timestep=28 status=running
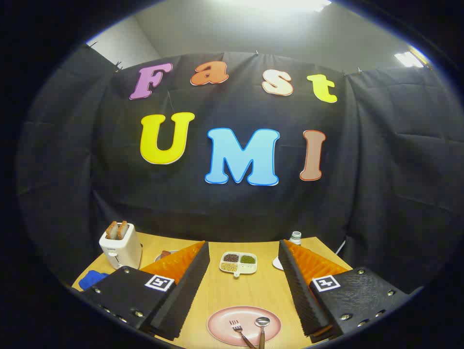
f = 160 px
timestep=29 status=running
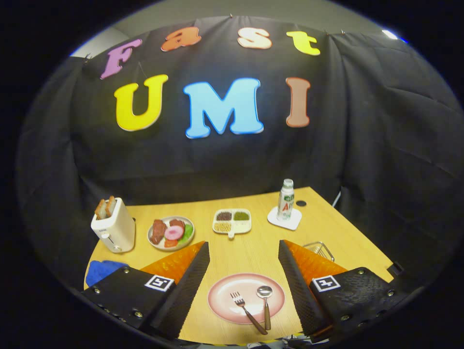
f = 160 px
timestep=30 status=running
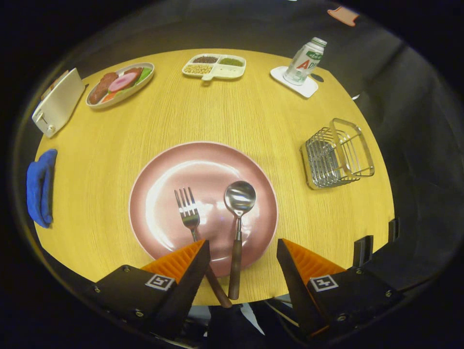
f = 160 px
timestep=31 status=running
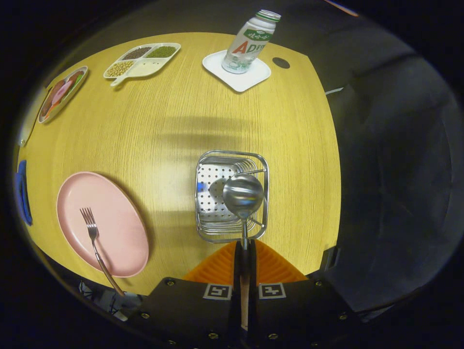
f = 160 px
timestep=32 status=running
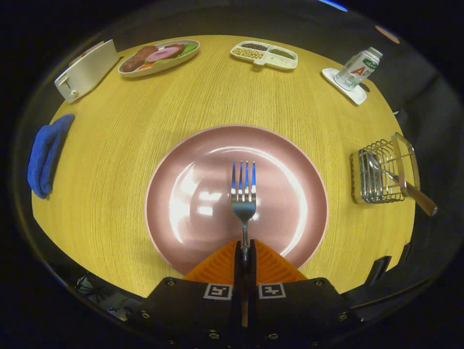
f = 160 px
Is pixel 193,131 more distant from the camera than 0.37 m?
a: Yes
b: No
b
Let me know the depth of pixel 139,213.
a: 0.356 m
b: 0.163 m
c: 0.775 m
b
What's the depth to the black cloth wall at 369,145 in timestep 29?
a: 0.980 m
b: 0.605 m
b
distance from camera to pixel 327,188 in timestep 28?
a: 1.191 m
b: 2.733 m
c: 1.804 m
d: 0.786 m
d
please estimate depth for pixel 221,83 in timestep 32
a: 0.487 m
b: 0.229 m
b
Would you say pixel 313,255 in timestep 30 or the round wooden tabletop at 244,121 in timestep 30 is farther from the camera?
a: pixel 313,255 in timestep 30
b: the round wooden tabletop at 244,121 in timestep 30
b
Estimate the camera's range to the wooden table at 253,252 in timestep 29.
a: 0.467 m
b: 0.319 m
a
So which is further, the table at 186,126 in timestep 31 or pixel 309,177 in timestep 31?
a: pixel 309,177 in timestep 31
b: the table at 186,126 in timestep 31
a
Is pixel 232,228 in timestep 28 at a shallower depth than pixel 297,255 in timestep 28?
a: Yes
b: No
b
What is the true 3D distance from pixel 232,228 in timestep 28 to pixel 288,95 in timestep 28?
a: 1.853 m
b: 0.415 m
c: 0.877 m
c
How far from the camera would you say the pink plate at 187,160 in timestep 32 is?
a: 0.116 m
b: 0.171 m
b
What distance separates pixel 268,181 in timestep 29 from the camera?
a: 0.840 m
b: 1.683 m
a
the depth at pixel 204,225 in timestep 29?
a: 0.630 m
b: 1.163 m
a
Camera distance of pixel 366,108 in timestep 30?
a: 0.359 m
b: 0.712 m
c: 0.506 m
c
